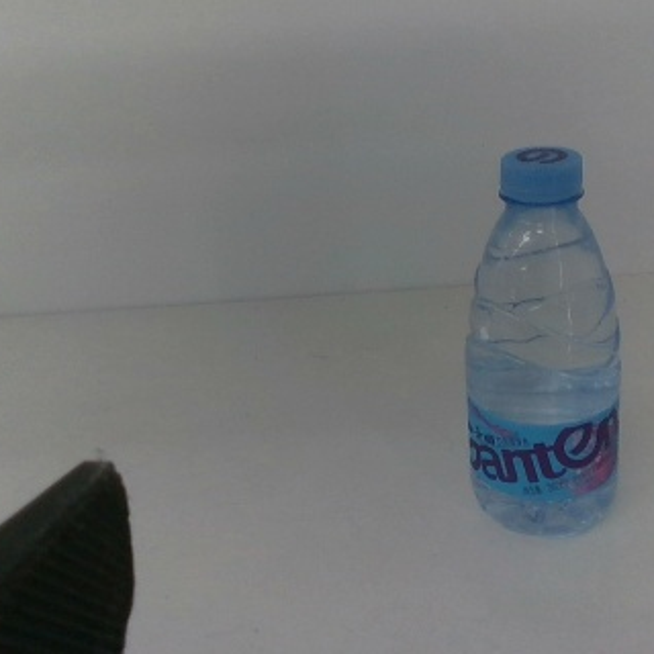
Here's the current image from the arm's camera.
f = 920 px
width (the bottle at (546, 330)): 2.4 in
